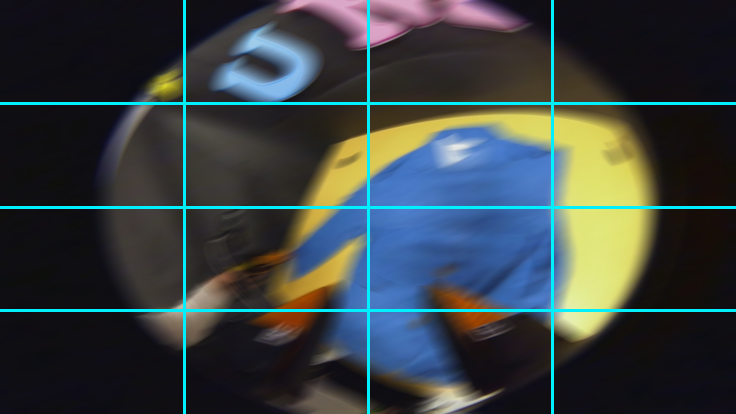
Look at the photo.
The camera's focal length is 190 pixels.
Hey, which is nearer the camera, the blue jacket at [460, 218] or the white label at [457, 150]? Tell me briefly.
Going with the blue jacket.
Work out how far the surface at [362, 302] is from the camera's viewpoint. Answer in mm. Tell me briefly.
About 337 mm.
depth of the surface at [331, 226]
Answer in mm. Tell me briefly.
517 mm.
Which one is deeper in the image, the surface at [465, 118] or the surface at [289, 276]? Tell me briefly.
The surface at [289, 276] is further.
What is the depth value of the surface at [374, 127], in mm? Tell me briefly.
It's roughly 568 mm from the lens.
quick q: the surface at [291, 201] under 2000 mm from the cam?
Yes
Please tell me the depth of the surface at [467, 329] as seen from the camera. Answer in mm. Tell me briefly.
About 70 mm from the camera.
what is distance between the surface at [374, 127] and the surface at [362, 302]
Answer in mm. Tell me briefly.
I'd say 587 mm.
